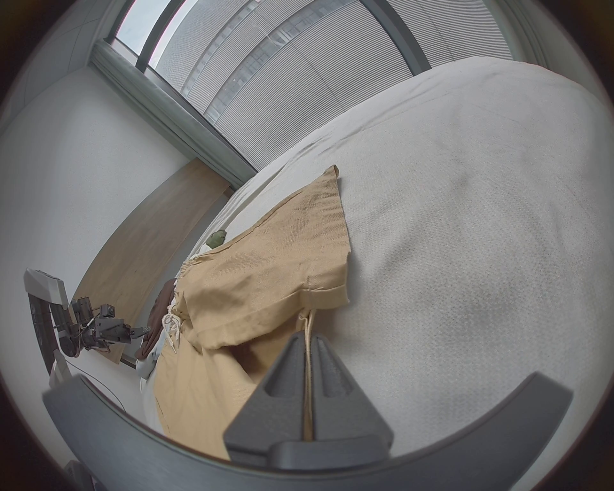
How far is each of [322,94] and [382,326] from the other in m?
1.22

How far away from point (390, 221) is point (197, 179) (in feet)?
4.70

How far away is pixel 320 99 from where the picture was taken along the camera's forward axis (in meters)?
0.83

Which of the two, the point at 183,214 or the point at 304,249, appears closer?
the point at 304,249

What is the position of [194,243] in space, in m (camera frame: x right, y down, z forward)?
(-0.760, -0.015, 0.998)

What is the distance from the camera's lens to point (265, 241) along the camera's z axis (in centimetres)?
16.9

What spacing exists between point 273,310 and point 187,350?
0.26 meters

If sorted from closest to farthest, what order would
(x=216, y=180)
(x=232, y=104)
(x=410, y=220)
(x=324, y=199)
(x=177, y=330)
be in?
(x=410, y=220) → (x=324, y=199) → (x=177, y=330) → (x=232, y=104) → (x=216, y=180)

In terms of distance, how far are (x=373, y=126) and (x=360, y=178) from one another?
0.683ft

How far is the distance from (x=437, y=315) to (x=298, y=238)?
0.406ft

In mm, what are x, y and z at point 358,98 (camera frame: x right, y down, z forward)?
(318, -898, 773)

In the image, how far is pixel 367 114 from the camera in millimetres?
381

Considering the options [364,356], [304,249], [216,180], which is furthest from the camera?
[216,180]

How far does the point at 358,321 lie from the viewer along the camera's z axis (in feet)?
0.30

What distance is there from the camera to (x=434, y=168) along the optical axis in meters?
0.12

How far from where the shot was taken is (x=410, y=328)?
0.233 feet

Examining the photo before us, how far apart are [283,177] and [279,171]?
0.12 metres

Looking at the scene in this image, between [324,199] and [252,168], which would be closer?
[324,199]

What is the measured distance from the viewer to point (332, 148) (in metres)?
0.35

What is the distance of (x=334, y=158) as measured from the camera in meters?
0.30

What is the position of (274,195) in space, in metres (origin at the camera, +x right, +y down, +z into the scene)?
(-0.081, -0.126, 0.402)

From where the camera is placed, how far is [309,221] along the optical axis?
0.17m

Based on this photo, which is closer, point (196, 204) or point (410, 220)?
point (410, 220)
